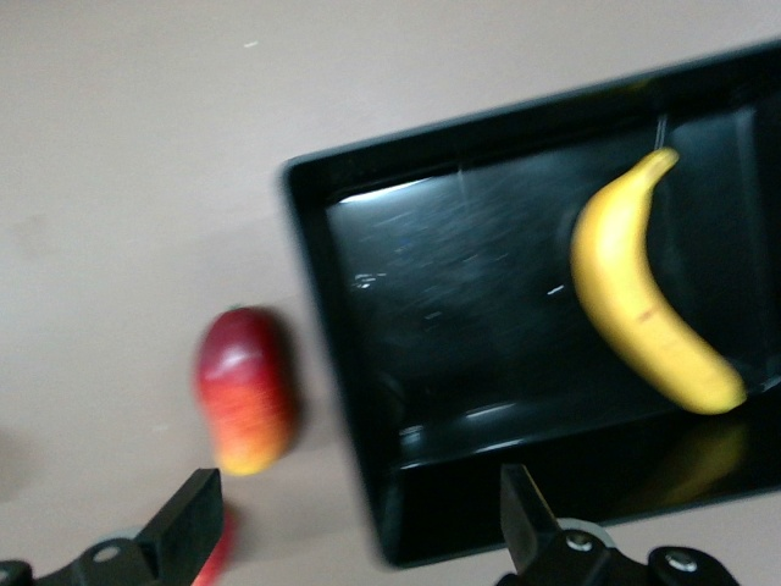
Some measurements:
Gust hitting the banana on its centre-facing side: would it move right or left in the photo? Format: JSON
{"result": "right"}

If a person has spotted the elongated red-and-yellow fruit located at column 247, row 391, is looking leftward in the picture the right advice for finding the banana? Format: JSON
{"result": "no"}

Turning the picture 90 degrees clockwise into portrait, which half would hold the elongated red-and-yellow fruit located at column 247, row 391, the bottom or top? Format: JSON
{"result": "top"}

